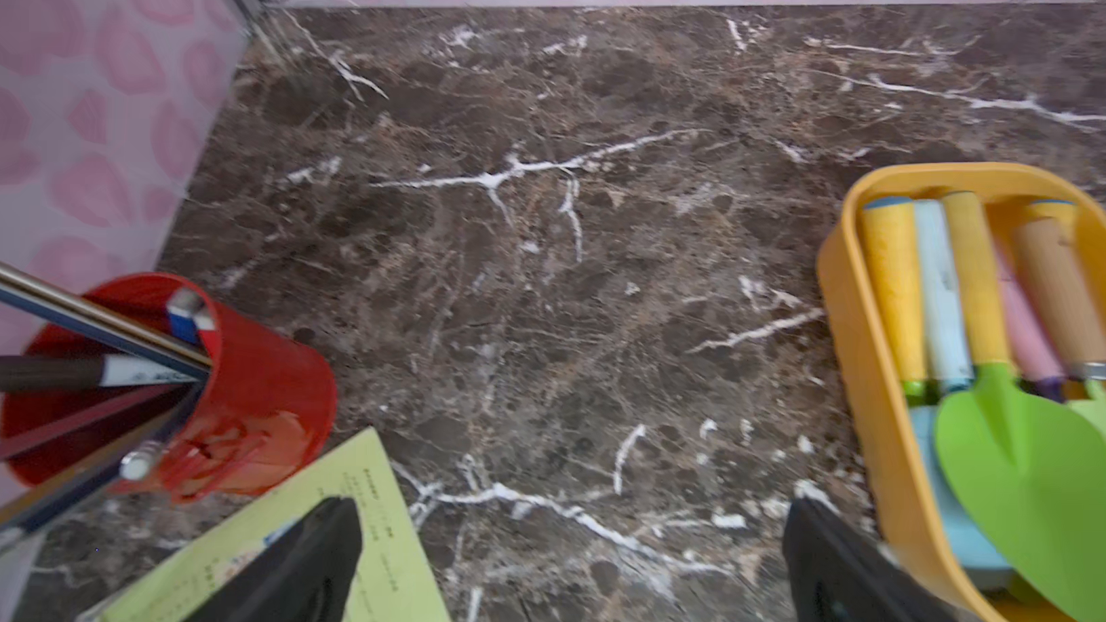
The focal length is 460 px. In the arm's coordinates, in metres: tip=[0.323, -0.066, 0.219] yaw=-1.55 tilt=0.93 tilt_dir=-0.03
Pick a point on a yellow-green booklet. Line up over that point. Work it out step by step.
Yellow-green booklet: pixel (399, 564)
Spot straight below the gripper: (547, 509)
Gap right in the picture ≈ -0.087 m
Gap up in the picture ≈ -0.026 m
Picture right, in the arm's axes = (cos(yaw), sin(yaw)) = (cos(-1.55), sin(-1.55)) = (0.021, -1.000)
Picture up, in the arm's axes = (-sin(yaw), cos(yaw)) = (1.000, 0.021)
Move = gap right × picture right + gap up × picture up = -0.087 × (0.021, -1.000) + (-0.026) × (1.000, 0.021) = (-0.028, 0.086) m
Goal = tip + move = (0.323, -0.066) + (-0.028, 0.086) = (0.295, 0.020) m
Length of the move = √((-0.028)² + 0.086²) = 0.090 m
Already lined up (within 0.02 m)? 0.090 ≥ 0.02, so no
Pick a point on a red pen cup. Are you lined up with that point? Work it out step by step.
Red pen cup: pixel (265, 416)
Spot straight below the gripper: (547, 509)
Gap right in the picture ≈ -0.150 m
Gap up in the picture ≈ 0.042 m
Picture right, in the arm's axes = (cos(yaw), sin(yaw)) = (cos(-1.55), sin(-1.55)) = (0.021, -1.000)
Picture up, in the arm's axes = (-sin(yaw), cos(yaw)) = (1.000, 0.021)
Move = gap right × picture right + gap up × picture up = -0.150 × (0.021, -1.000) + 0.042 × (1.000, 0.021) = (0.039, 0.151) m
Goal = tip + move = (0.323, -0.066) + (0.039, 0.151) = (0.362, 0.085) m
Length of the move = √(0.039² + 0.151²) = 0.156 m
Lined up (within 0.02 m)? 0.156 ≥ 0.02, so no
